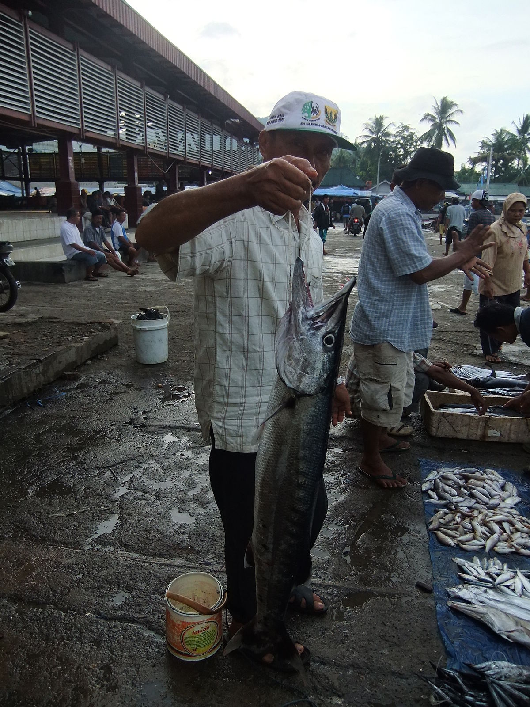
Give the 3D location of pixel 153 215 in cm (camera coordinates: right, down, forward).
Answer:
(-36, -45, 158)

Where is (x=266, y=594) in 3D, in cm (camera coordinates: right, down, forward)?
(0, 92, 187)

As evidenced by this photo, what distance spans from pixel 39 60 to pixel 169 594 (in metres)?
11.7

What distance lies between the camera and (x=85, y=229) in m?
12.1

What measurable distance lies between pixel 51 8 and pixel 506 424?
479 inches

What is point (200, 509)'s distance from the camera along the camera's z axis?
3400 millimetres

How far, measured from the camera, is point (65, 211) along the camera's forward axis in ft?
42.4

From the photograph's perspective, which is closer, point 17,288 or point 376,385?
point 376,385

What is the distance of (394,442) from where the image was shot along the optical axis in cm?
432

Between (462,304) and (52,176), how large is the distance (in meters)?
17.5

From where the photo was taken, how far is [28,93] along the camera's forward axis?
32.9 feet

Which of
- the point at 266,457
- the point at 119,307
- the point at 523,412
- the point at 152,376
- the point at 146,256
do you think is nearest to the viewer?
the point at 266,457

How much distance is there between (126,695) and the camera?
81.0 inches

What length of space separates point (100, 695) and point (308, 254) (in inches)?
82.0

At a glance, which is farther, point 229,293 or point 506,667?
point 506,667

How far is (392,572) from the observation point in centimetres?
288

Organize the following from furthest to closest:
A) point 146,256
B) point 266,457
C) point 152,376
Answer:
point 146,256 > point 152,376 > point 266,457

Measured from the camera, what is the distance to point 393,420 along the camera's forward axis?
355 centimetres

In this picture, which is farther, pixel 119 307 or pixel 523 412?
pixel 119 307

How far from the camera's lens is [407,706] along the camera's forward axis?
2059 millimetres

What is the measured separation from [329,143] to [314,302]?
67 cm

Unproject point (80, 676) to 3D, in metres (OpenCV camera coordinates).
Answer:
(-0.81, 1.42, 2.15)

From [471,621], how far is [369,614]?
0.52 m
